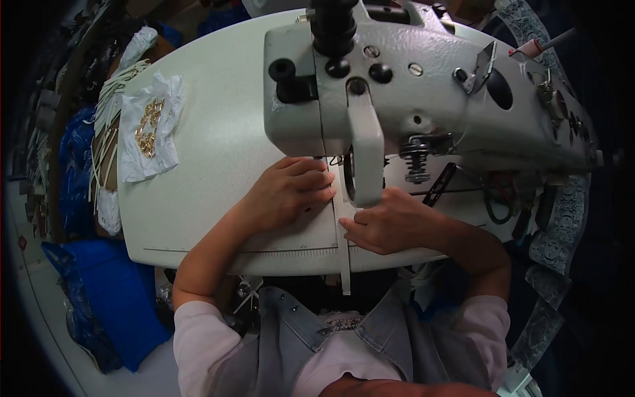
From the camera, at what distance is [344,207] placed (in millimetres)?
308

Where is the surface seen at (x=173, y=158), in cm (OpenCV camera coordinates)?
(-27.6, -7.8, 31.6)

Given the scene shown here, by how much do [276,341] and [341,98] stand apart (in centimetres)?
32.5

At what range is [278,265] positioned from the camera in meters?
0.328

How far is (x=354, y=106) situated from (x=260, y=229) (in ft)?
0.694

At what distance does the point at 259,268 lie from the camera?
0.332 meters

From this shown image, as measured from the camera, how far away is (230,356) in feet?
0.621

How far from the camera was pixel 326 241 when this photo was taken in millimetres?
315

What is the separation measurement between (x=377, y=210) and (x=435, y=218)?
0.268 feet

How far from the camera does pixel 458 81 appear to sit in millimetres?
73

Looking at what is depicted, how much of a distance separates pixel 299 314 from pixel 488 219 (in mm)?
392

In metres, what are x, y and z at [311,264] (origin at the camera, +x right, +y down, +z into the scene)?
(-0.008, 0.106, 0.320)

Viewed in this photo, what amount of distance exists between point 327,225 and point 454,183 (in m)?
0.225

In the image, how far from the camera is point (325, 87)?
0.267 feet

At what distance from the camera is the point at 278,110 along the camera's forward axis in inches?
3.41

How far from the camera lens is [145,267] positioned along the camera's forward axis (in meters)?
0.712

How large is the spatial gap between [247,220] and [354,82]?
219 mm

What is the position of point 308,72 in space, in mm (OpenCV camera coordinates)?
(-4, -59, 81)
